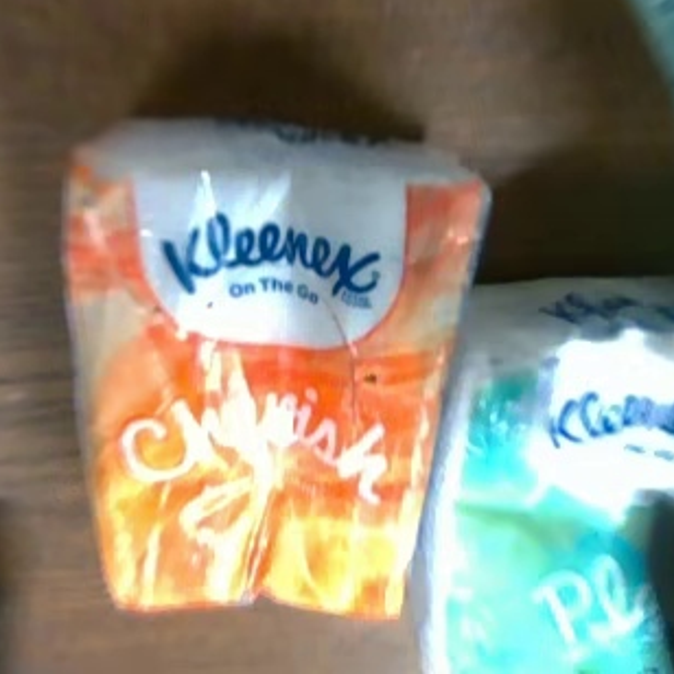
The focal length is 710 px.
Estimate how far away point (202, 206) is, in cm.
8.8
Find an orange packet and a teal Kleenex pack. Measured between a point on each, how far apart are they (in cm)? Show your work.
Orange packet: at (272, 243), depth ≈ 9.0 cm
Teal Kleenex pack: at (618, 370), depth ≈ 9.8 cm
Offset across the image ≈ 5.0 cm
Depth offset = 9.8 - 9.0 = 0.8 cm
Straight-line distance = √(offset across the image² + depth offset²) = √(5.0² + 0.8²) = 5.1 cm
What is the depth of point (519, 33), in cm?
10.8
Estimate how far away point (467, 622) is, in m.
0.115
